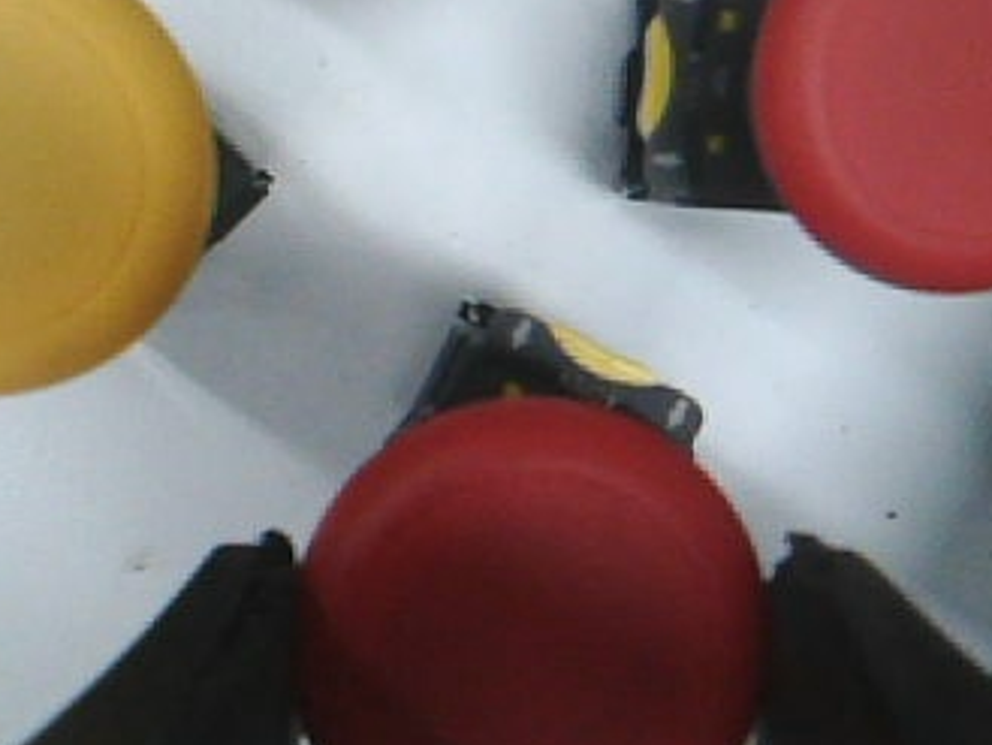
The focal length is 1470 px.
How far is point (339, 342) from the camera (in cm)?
20.3
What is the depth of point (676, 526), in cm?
11.8
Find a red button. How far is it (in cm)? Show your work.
Pixel: (535, 595)
Opposite edges: (303, 639), (764, 639)
Size in the image = 764 − 303 = 461 px
True size ≈ 3.7 cm
Depth = focal length × true size / size in the image = 1470 × 3.7 / 461 = 11.8 cm
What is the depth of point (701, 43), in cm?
16.5
